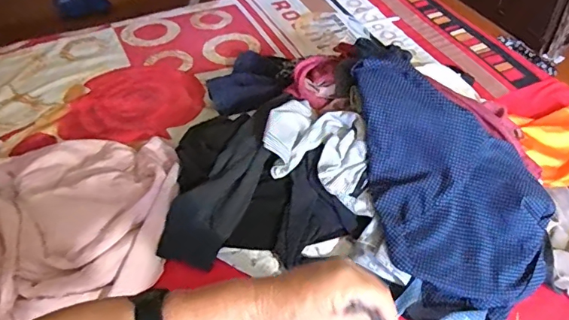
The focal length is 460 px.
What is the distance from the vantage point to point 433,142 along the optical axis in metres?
0.789

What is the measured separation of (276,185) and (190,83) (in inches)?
17.28

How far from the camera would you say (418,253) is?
728 millimetres

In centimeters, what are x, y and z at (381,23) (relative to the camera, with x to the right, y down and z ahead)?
(30.3, -42.0, 137.2)

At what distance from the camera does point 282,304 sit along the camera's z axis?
396mm

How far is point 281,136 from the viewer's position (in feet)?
2.841

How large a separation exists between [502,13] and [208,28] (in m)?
1.751

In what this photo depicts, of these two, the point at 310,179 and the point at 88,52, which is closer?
the point at 310,179

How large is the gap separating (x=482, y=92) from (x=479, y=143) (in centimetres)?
38.0

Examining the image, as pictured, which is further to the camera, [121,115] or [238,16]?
[238,16]

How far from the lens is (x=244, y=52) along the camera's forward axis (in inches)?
49.14

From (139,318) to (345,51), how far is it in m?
0.758

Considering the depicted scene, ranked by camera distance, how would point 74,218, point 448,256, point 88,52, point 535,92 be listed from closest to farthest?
1. point 448,256
2. point 74,218
3. point 535,92
4. point 88,52

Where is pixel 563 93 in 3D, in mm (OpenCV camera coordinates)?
(739, -177, 1100)

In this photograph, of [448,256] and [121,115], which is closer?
[448,256]

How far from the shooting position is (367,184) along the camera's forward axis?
32.19 inches

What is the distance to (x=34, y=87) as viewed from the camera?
1197mm

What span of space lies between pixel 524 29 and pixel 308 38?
147.1 cm

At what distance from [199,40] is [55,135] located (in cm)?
43.5

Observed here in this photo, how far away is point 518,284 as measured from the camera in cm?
69.7

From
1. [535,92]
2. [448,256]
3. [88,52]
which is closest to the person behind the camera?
[448,256]

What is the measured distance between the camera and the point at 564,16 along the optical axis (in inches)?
75.28

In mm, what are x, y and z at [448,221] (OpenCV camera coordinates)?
(278, 105, 744)
